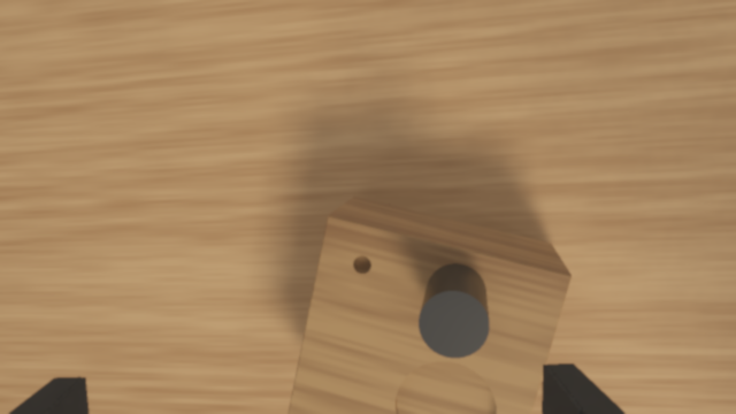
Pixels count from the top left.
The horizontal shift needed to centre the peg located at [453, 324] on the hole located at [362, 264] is 3.8 cm.
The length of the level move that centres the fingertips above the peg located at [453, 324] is 3.1 cm.
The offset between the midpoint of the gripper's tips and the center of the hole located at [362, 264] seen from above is 1.0 cm.
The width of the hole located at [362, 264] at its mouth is 0.7 cm.
